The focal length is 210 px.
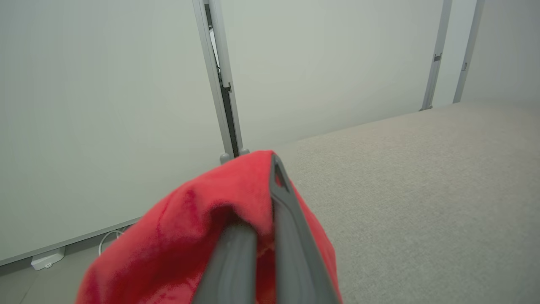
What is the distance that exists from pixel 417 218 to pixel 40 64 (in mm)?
890

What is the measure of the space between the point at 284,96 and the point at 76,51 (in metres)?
0.64

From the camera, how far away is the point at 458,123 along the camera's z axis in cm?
52.9

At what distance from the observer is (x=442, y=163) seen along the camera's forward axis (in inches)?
15.01

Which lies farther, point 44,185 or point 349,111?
point 349,111

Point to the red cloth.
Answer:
[189, 236]

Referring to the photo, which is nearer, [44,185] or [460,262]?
[460,262]

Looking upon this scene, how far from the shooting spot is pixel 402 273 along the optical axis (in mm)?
225

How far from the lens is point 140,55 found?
0.58 metres

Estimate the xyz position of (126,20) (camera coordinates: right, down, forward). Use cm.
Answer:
(-37.9, -35.2, 53.4)

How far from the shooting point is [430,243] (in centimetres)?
25.0

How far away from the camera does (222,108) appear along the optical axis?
731 mm

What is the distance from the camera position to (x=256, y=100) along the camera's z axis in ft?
2.50

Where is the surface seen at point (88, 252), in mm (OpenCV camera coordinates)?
(-668, 380, 739)

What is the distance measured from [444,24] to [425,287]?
3.993 feet

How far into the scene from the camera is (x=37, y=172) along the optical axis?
587 mm

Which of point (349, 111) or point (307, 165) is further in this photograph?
point (349, 111)

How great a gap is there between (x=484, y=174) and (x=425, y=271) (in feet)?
0.83
